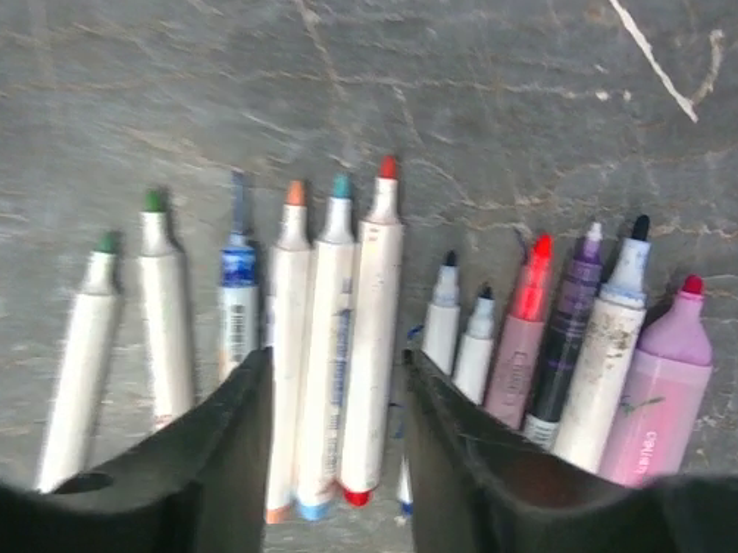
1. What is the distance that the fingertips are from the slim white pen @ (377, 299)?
I'd put it at 5.1 cm.
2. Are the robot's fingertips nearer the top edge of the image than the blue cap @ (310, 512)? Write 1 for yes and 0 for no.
1.
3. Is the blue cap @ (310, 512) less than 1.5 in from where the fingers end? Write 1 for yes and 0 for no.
0
